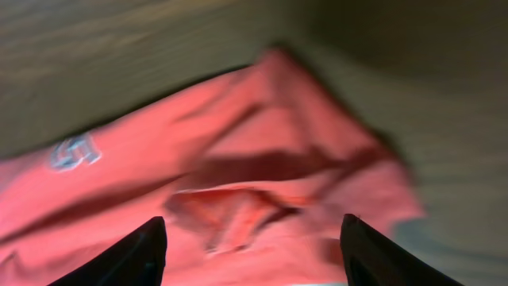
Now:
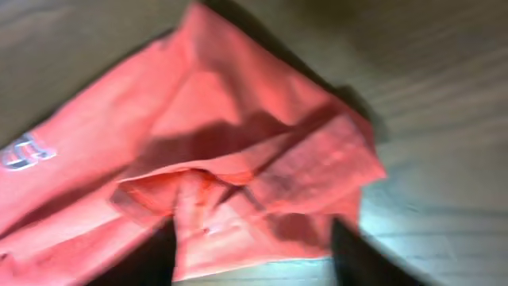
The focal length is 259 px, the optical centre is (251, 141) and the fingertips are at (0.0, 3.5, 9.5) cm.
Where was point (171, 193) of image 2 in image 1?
[224, 208]
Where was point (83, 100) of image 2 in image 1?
[145, 114]
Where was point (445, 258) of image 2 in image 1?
out of view
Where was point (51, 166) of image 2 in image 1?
[93, 170]
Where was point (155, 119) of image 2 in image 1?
[214, 140]
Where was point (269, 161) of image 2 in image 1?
[323, 190]
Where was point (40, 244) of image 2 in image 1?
[63, 246]
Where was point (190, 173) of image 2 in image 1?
[247, 192]
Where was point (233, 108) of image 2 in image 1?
[294, 140]
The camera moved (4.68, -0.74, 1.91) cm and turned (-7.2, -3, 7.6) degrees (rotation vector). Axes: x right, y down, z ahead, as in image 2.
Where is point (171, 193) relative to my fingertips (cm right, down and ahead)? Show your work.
Match in image 1: (224, 208)
Lens distortion: small
With the camera's turn undone = (224, 208) rotated by (7.2, 3, -7.6) degrees = (245, 176)
Parallax in x = 245 - 171 = 74 px
Pixels from centre = 245 - 251 = -6 px
Depth = (focal length · move right - pixels from centre · move ahead) / parallax = (259 · 4.68 - (-6) · 1.91) / 74 = (1212.12 - (-11.46)) / 74 = 1223.58 / 74 = 16.5 cm
Right of the camera = (x - centre x) · depth / focal length = (171 - 251) · 16.5 / 259 = -5.1 cm
Down from the camera = (y - centre y) · depth / focal length = (193 - 141) · 16.5 / 259 = 3.3 cm
Offset = (right, down, depth) - fingertips = (-5.1, 3.3, 16.5) - (0.0, 3.5, 9.5) = (-5.1, -0.2, 7.0) cm
Is that point where the fingertips would close? no
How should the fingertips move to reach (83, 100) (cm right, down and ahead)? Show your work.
Match in image 1: (145, 114)
Lens distortion: small
With the camera's turn undone = (145, 114) rotated by (7.2, 3, -7.6) degrees = (154, 95)
Parallax in x = 154 - 83 = 71 px
Pixels from centre = 154 - 251 = -97 px
Depth = (focal length · move right - pixels from centre · move ahead) / parallax = (259 · 4.68 - (-97) · 1.91) / 71 = (1212.12 - (-185.27)) / 71 = 1397.39 / 71 = 19.7 cm
Right of the camera = (x - centre x) · depth / focal length = (83 - 251) · 19.7 / 259 = -12.8 cm
Down from the camera = (y - centre y) · depth / focal length = (100 - 141) · 19.7 / 259 = -3.1 cm
Offset = (right, down, depth) - fingertips = (-12.8, -3.1, 19.7) - (0.0, 3.5, 9.5) = (-12.8, -6.6, 10.2) cm
Is that point where the fingertips would close? no
